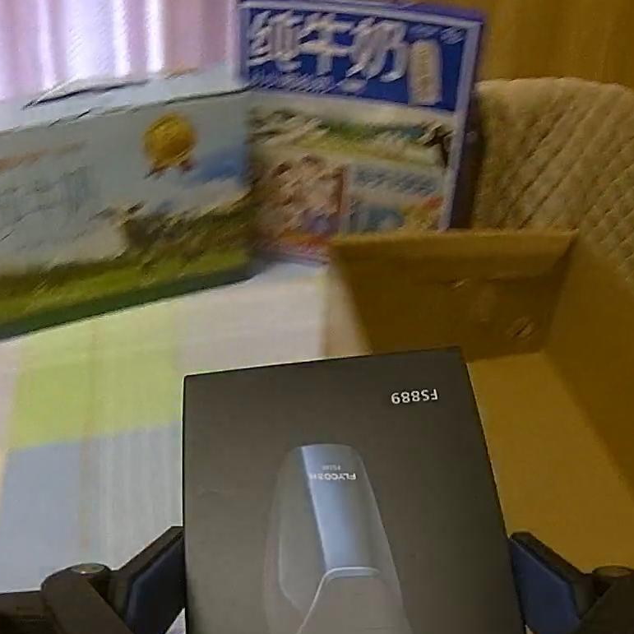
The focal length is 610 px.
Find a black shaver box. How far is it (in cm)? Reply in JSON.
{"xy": [348, 560], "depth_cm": 13.1}
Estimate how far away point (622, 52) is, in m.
0.662
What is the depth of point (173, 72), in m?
0.505
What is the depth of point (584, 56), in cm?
65.1
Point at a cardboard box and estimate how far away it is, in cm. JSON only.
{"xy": [91, 196], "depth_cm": 47.0}
